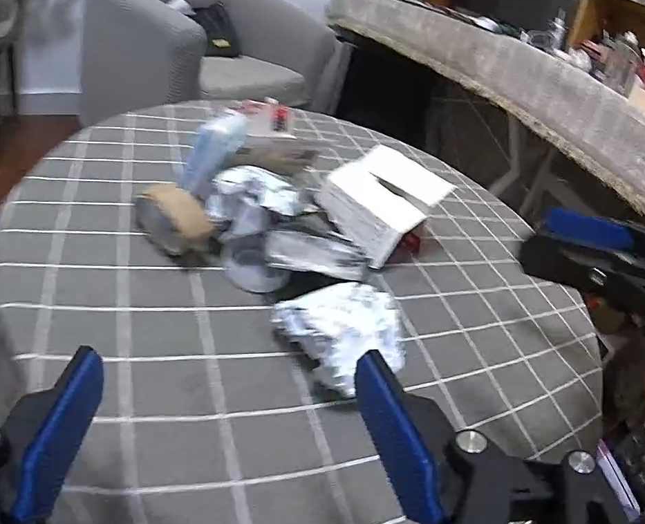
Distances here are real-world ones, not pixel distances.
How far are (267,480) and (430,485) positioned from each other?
0.103 m

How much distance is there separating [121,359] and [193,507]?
0.077m

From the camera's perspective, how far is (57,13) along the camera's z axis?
1168 millimetres

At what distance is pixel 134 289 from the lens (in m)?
0.209

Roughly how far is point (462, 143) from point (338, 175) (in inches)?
60.15

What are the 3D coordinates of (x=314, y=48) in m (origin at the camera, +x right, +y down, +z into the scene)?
(0.002, -0.688, 1.257)

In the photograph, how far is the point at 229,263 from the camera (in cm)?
23.9

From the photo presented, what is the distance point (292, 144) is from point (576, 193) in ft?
3.578

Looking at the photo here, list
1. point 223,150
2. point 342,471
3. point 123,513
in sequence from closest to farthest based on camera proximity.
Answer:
point 123,513
point 342,471
point 223,150

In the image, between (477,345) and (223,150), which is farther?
(477,345)

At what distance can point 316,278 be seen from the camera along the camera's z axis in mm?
254

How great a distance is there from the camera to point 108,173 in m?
0.286

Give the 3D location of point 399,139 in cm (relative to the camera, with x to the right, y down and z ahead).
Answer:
(36.7, -54.6, 186.0)

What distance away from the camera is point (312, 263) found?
21.3cm

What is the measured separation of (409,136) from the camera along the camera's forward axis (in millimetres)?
1869

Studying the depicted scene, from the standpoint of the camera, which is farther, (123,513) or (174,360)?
(174,360)

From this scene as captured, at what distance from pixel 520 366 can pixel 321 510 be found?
6.72 inches

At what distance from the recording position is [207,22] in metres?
1.256

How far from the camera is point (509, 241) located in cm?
39.1

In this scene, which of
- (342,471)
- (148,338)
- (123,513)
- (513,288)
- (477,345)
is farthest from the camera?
(513,288)

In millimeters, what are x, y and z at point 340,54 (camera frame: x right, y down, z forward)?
(100, -792, 1512)

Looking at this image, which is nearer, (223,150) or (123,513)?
(123,513)

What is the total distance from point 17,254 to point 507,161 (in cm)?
156.2
